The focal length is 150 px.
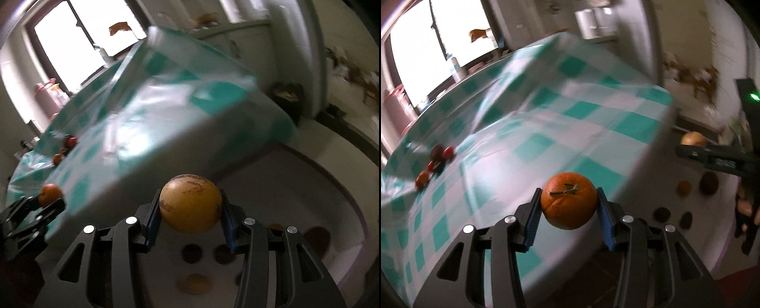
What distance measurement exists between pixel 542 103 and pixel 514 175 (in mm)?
202

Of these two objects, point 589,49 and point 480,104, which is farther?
point 480,104

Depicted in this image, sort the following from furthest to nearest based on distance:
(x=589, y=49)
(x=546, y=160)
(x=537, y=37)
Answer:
1. (x=537, y=37)
2. (x=589, y=49)
3. (x=546, y=160)

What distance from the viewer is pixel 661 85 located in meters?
1.125

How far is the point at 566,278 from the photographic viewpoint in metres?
0.094

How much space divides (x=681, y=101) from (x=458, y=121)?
2138 millimetres

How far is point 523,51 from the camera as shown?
396mm

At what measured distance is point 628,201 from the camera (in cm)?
13.7

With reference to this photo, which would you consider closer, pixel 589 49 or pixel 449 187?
pixel 449 187

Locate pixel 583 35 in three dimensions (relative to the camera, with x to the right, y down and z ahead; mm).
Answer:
(101, -917, 824)

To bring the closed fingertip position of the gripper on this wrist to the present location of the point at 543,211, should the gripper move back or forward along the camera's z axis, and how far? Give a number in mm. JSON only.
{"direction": "back", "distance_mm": 34}

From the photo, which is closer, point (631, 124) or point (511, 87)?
point (631, 124)

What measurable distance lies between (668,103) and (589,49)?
0.235 m

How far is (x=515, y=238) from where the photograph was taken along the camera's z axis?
6.2 centimetres

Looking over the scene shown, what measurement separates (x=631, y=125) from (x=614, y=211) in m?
0.145

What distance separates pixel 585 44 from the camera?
0.297 meters

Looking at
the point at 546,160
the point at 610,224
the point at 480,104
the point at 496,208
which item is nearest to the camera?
the point at 610,224

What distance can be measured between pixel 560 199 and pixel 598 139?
12.0 cm

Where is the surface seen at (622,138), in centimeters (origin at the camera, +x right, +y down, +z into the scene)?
(6.7, -2.3, 18.0)

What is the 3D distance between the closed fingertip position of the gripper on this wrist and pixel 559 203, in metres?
0.042

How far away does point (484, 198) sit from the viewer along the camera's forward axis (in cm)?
16.7

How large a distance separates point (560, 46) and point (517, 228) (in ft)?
1.344

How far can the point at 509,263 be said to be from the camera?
4.3 cm

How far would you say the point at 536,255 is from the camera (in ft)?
0.341

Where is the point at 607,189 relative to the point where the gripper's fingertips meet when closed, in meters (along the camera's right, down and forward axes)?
(0.037, -0.002, 0.006)

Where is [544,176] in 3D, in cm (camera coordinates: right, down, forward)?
(-3.0, 2.4, 16.9)

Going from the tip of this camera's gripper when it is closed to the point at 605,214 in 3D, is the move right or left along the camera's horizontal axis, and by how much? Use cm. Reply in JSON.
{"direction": "right", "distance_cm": 2.2}
